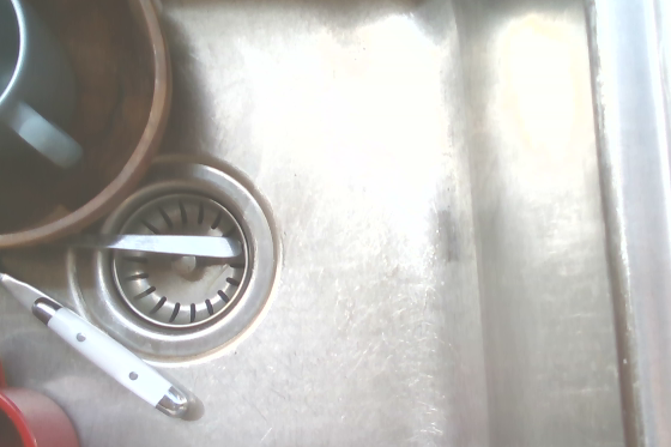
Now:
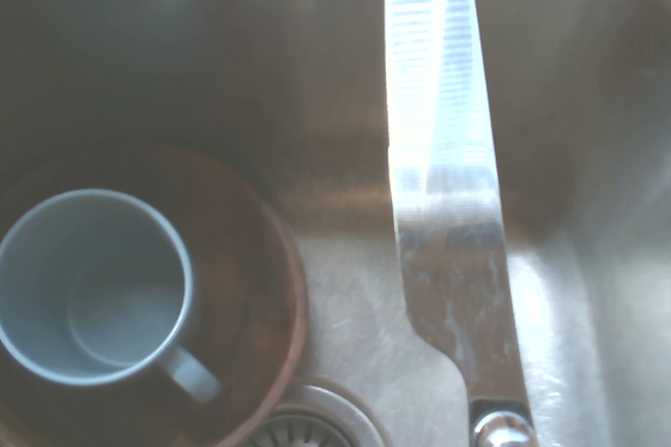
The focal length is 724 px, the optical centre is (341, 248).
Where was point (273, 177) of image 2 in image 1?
out of view
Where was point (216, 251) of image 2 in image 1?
[84, 25]
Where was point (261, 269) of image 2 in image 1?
[129, 40]
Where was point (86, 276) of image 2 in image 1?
out of view
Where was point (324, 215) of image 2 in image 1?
out of view
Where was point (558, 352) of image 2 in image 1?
[436, 114]
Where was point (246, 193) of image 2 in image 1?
out of view
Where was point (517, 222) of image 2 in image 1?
out of view
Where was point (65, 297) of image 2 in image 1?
out of view
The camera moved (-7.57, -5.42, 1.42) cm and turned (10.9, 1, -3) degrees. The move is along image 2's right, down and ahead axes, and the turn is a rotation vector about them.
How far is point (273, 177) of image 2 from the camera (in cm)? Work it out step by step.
In image 1: out of view, so can't triangulate
Depth: about 43.7 cm
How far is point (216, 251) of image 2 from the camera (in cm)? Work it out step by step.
In image 1: (84, 25)
Lens distortion: small
Without the rotation = (84, 25) rotated by (-10.9, -1, 3) degrees = (89, 155)
Disparity in x = 89 - 216 = -127 px
Pixels from centre = 89 - 341 = -252 px
Depth = (focal length * move right - pixels from centre * move ahead) / disparity = (724 * (-7.57) - (-252) * 1.42) / (-127) = (-5480.68 - (-357.84)) / (-127) = -5122.84 / (-127) = 40.3 cm
